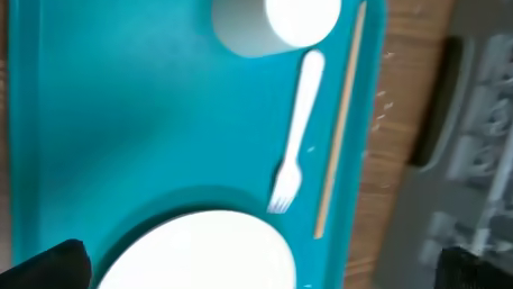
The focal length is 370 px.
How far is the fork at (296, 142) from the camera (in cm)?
35.7
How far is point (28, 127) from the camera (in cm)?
25.4
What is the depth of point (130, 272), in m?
0.30
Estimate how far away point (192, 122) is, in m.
0.31
